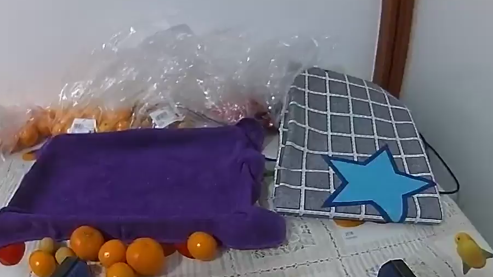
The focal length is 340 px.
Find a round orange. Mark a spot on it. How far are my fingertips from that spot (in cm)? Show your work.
Where the fingertips would meet: pixel (235, 255), depth ≈ 12.9 cm
Round orange: pixel (143, 254), depth ≈ 34.0 cm
Ahead = object depth - fingertip depth = 34.0 - 12.9 = 21.1 cm
Right of the fingertips ≈ -9.4 cm
Down from the fingertips ≈ 6.1 cm
Straight-line distance = sqrt(ahead^2 + right^2 + down^2) = sqrt(21.1^2 + (-9.4)^2 + 6.1^2) = 23.9 cm
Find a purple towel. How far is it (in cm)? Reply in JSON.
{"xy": [165, 185], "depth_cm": 47.9}
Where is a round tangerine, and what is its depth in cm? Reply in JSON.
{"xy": [85, 239], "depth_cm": 35.6}
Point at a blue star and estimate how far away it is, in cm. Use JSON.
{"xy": [375, 180], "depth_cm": 44.6}
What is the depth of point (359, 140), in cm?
51.3
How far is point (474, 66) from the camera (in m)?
0.454
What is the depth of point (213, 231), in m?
0.379
